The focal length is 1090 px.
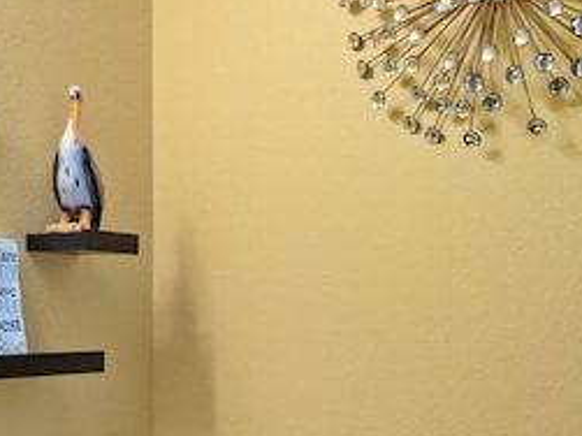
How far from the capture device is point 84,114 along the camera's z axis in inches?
80.6

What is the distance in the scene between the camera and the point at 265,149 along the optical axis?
6.90ft

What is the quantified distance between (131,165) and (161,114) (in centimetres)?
13

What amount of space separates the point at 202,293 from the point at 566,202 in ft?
2.38

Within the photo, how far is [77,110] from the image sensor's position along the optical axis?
1906 mm

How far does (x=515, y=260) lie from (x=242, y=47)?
0.68 meters

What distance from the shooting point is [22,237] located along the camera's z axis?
74.0 inches

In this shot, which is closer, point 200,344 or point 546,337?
point 546,337

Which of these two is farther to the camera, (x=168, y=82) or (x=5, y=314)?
(x=168, y=82)

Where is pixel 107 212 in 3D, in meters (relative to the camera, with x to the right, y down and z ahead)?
(-0.36, -0.01, 2.10)

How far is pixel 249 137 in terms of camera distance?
212cm

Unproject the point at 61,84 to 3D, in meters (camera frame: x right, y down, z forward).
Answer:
(-0.42, -0.24, 1.99)

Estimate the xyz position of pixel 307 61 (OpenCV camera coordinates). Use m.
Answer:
(0.03, -0.29, 2.08)

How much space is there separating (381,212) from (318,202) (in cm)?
13

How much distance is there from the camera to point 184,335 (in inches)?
85.4

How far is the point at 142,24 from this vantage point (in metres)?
2.23

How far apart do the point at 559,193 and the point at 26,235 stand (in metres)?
0.91

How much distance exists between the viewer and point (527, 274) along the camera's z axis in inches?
72.8

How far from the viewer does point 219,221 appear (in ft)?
7.04

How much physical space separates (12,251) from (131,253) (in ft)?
0.74
